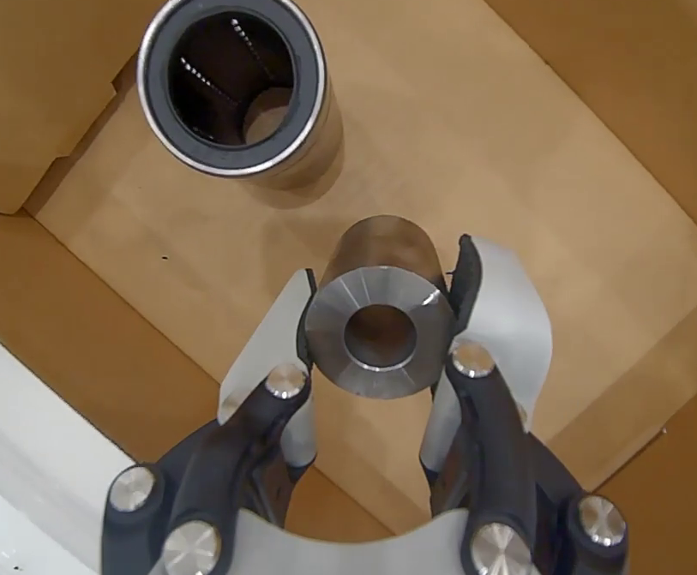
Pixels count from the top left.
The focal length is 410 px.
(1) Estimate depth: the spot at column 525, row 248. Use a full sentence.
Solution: The spot at column 525, row 248 appears at a camera distance of 17.3 cm.
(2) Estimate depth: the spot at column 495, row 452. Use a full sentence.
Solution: The spot at column 495, row 452 appears at a camera distance of 7.1 cm.
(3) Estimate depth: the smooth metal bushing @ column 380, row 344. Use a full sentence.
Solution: The smooth metal bushing @ column 380, row 344 appears at a camera distance of 10.6 cm.
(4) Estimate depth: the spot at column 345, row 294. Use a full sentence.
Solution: The spot at column 345, row 294 appears at a camera distance of 10.1 cm.
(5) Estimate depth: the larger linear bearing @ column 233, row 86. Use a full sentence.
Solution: The larger linear bearing @ column 233, row 86 appears at a camera distance of 14.2 cm.
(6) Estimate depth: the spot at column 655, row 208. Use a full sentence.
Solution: The spot at column 655, row 208 appears at a camera distance of 16.5 cm.
